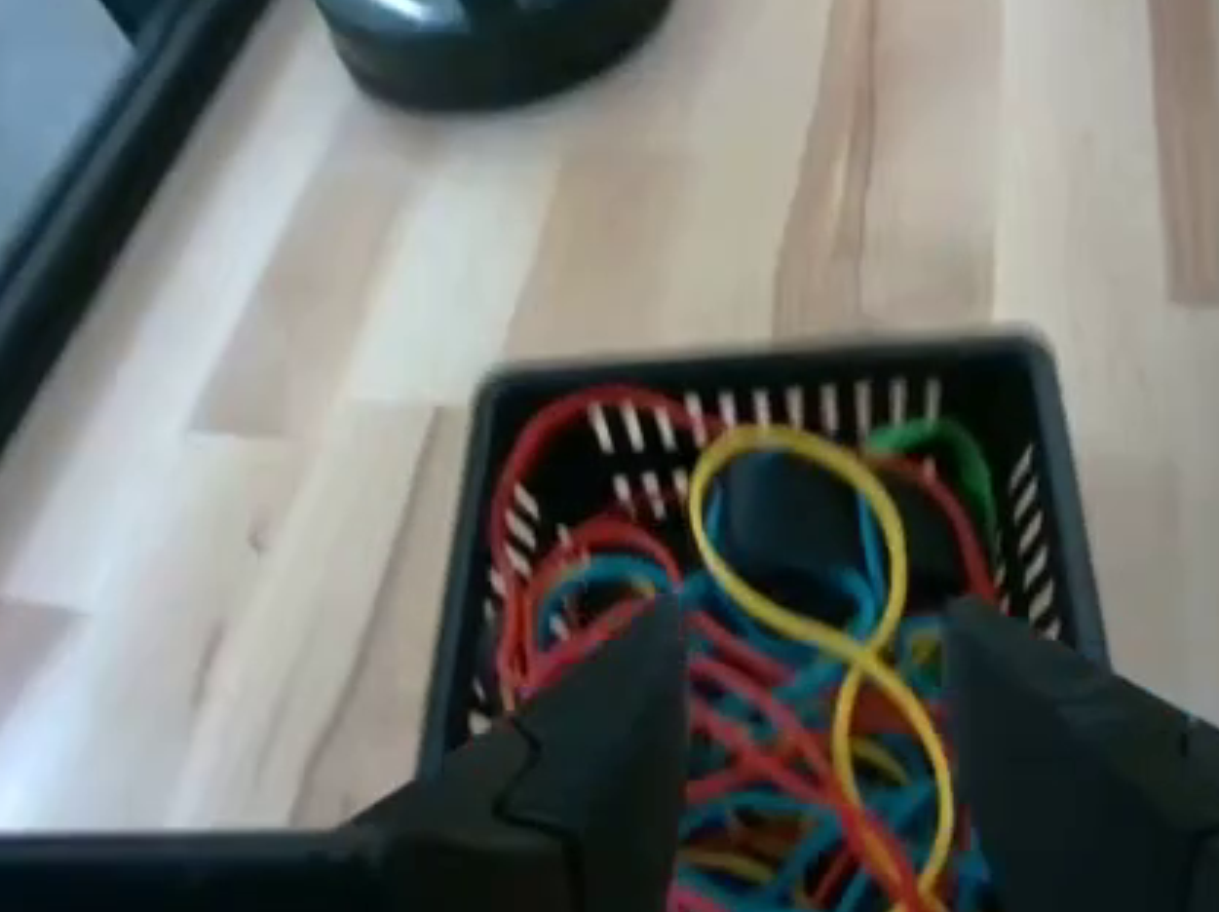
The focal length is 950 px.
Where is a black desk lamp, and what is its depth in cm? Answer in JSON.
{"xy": [475, 21], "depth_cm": 29.1}
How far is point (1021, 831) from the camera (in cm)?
8.3
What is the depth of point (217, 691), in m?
0.225
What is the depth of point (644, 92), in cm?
30.6
